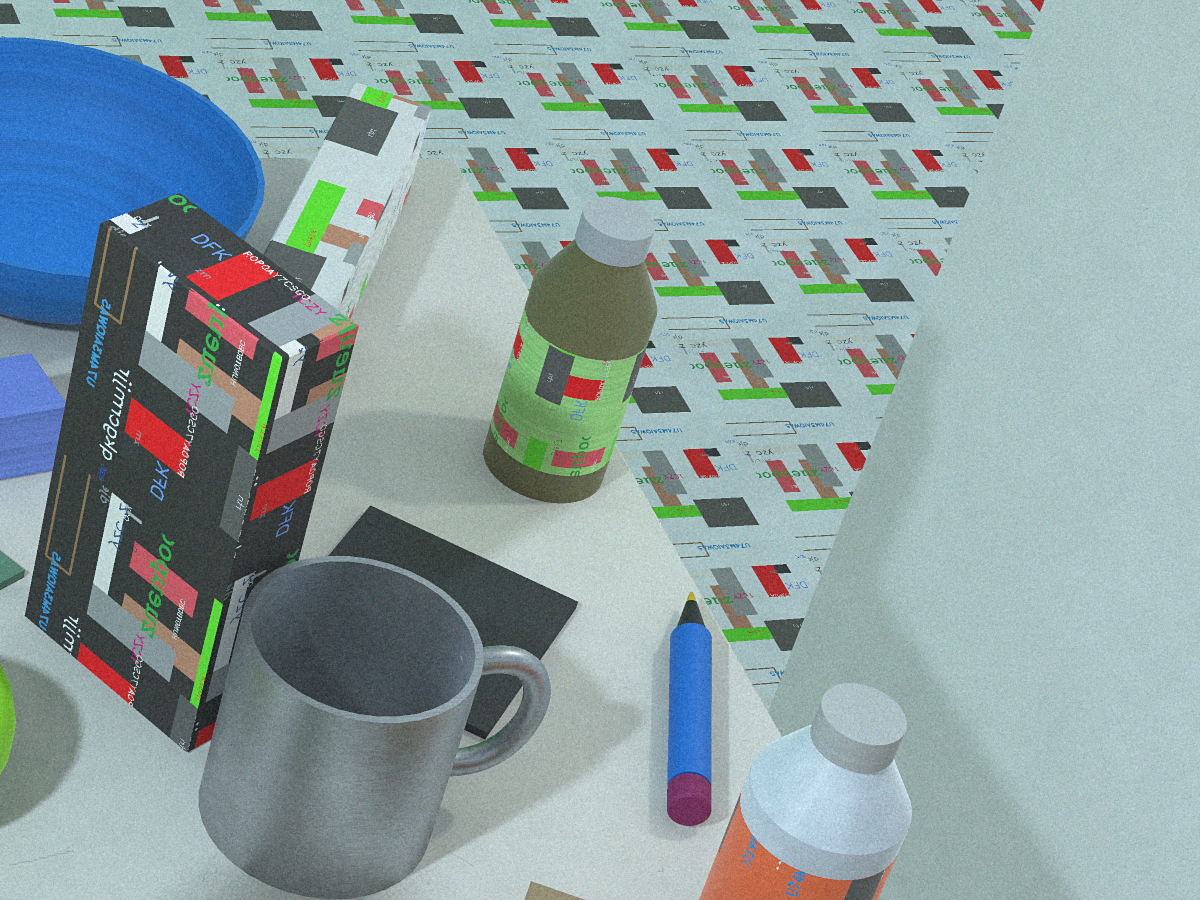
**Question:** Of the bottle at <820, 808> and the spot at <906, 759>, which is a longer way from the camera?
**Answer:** the spot at <906, 759>

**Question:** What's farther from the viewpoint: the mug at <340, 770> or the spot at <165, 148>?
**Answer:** the spot at <165, 148>

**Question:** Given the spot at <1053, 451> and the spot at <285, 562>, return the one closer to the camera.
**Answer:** the spot at <285, 562>

